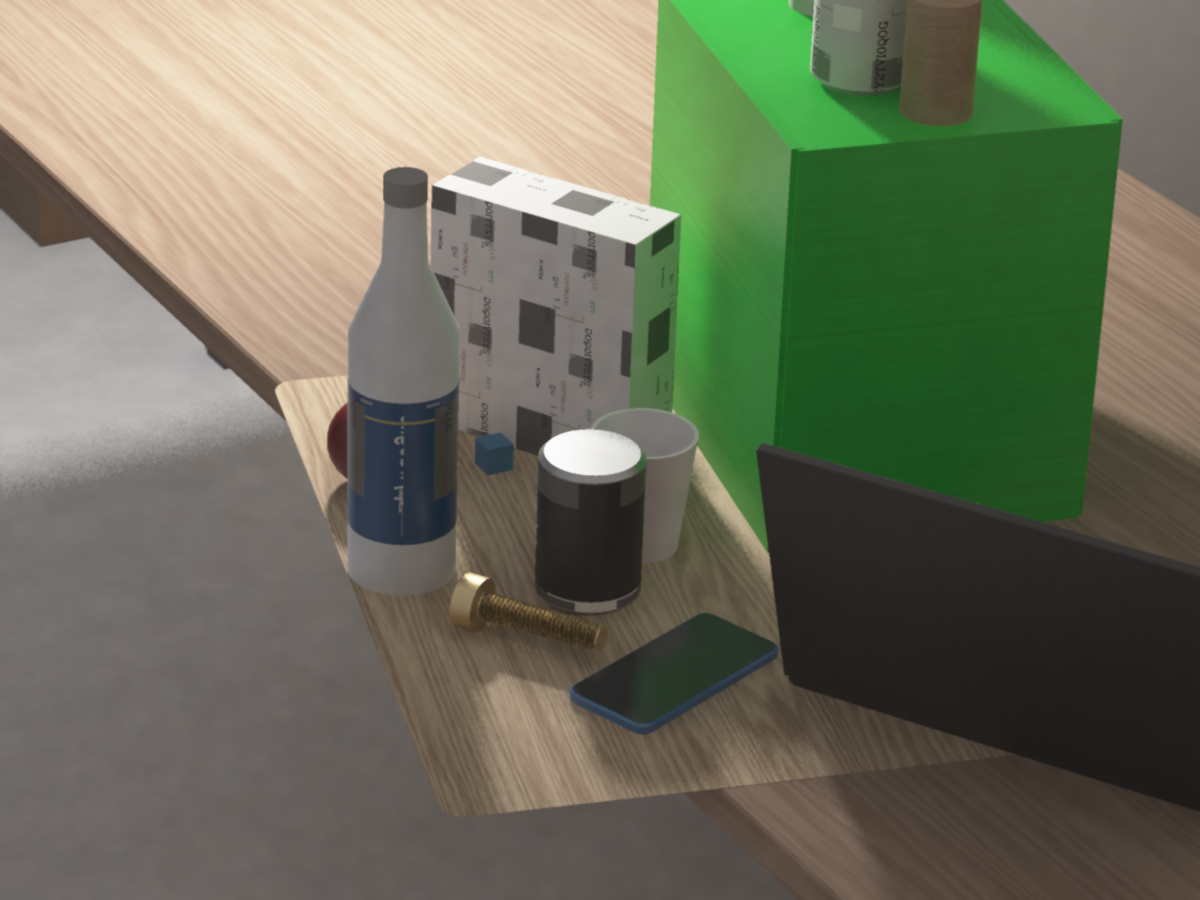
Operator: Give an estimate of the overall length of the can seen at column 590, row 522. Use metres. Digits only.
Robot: 0.13
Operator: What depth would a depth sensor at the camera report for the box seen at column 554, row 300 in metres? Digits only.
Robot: 2.88
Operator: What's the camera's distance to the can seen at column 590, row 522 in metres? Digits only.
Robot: 2.71
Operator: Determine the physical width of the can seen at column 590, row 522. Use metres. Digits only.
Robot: 0.07
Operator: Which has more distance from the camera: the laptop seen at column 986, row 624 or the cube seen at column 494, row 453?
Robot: cube
